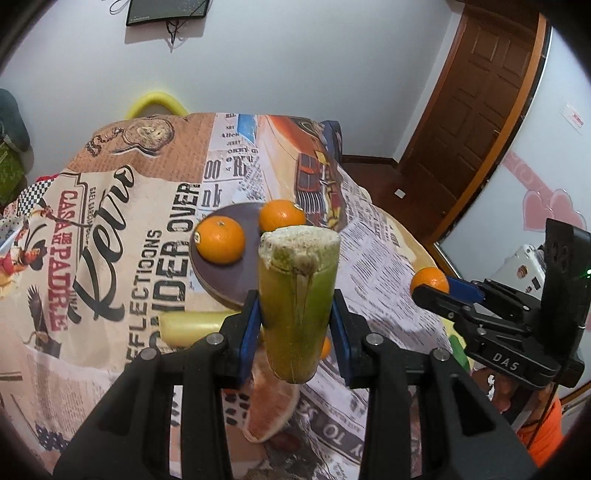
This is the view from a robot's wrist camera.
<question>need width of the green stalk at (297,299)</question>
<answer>I'd estimate 0.030 m.</answer>
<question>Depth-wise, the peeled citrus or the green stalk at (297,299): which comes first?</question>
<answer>The closer one is the green stalk.</answer>
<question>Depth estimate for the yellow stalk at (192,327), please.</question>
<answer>That's 0.192 m.</answer>
